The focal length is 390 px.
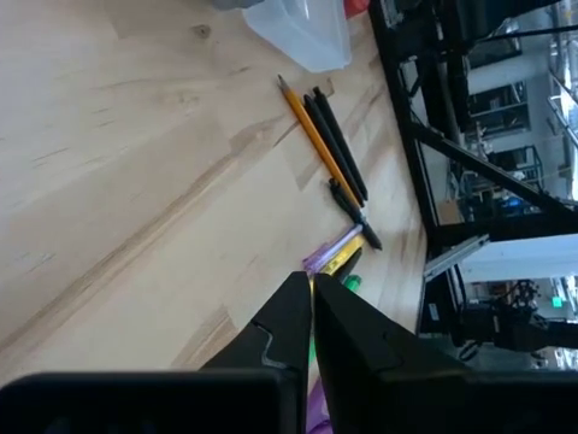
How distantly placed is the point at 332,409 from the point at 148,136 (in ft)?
0.466

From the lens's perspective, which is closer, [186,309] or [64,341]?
[64,341]

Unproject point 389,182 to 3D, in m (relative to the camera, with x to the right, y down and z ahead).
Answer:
(0.147, -0.050, 0.577)

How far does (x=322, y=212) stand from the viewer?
0.336 metres

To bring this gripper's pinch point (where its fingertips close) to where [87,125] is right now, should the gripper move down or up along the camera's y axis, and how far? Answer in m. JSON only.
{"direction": "up", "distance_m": 0.056}

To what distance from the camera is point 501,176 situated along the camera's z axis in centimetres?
70.0

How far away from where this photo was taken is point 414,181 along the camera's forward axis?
29.53 inches

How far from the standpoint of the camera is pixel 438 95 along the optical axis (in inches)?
40.87

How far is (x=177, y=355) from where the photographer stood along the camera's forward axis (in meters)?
0.174

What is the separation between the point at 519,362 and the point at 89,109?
923mm

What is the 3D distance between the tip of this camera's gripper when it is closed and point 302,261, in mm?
182

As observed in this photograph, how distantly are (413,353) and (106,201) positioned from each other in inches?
5.19

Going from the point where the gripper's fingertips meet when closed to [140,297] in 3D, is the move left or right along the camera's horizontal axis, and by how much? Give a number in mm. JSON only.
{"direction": "left", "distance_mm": 68}

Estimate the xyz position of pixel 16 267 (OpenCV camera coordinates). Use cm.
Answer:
(-8.7, 1.6, 12.0)

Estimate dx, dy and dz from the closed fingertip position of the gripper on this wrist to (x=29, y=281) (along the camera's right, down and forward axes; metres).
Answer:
(-0.091, 0.001, 0.013)

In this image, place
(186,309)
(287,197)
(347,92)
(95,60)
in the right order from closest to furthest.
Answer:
(95,60) → (186,309) → (287,197) → (347,92)

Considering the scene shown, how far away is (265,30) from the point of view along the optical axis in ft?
0.878

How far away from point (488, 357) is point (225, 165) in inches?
34.96

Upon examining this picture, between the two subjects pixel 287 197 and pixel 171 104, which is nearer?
pixel 171 104

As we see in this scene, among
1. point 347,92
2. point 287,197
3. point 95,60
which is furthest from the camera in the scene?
point 347,92

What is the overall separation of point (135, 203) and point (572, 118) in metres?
4.574

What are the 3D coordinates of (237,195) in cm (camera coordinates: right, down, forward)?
(-3.1, -1.2, 23.1)

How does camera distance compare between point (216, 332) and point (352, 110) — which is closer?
point (216, 332)

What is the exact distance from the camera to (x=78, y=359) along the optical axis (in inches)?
5.26

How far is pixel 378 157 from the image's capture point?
543 mm

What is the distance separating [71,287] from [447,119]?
1074 millimetres

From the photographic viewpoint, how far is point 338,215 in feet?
1.214
